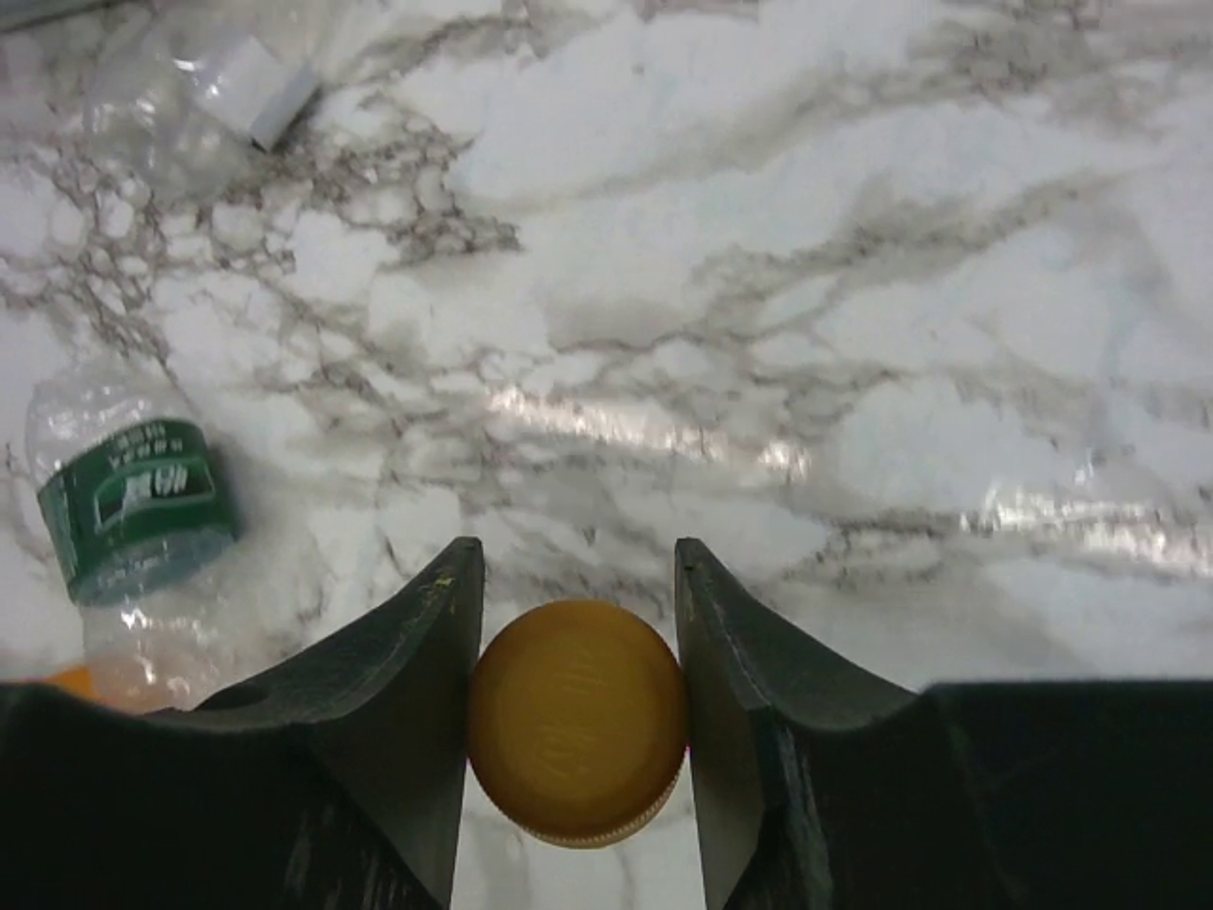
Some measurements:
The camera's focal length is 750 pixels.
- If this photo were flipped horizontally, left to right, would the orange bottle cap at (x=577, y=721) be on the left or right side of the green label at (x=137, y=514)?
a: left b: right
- a: left
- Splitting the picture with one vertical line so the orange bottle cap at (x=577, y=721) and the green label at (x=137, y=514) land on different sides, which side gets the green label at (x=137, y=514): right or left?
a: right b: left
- b: left
